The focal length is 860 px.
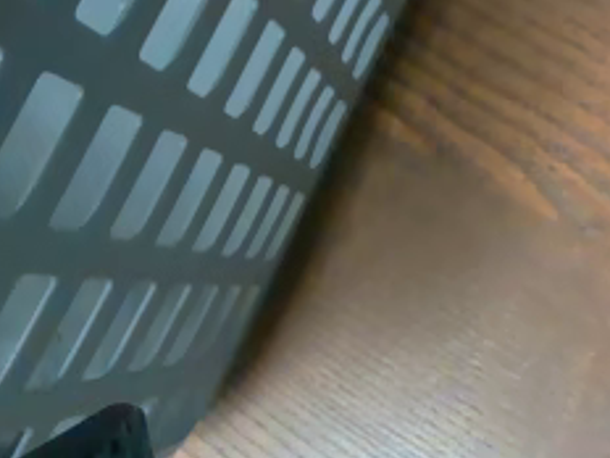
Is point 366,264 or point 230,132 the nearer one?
point 230,132

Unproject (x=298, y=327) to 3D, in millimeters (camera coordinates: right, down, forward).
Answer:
(-1, 40, 363)

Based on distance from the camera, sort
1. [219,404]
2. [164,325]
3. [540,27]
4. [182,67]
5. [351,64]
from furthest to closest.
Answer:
[219,404], [540,27], [351,64], [164,325], [182,67]

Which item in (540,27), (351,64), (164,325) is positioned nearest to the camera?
(164,325)

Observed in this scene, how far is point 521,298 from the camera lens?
0.333 meters

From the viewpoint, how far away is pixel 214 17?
0.664ft

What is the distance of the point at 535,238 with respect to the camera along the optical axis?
33.4 centimetres

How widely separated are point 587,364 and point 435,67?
13.8 centimetres

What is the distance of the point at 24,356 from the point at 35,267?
27mm

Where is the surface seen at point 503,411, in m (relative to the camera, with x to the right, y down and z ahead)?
(0.077, 0.071, 0.330)

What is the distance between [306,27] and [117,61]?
92 millimetres

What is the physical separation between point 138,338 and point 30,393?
47mm

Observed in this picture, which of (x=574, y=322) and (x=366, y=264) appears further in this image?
(x=366, y=264)

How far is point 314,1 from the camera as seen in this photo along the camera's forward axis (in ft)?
0.827

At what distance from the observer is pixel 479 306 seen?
13.32 inches

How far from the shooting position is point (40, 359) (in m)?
0.216

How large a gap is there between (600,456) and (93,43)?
24.4 centimetres

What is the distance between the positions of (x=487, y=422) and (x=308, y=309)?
0.282ft

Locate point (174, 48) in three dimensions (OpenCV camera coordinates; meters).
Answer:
(-0.028, -0.040, 0.195)

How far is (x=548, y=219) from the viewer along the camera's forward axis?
0.333m

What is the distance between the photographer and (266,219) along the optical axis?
0.315 meters

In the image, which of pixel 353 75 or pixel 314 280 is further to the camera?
pixel 314 280

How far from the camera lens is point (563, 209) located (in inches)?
13.07
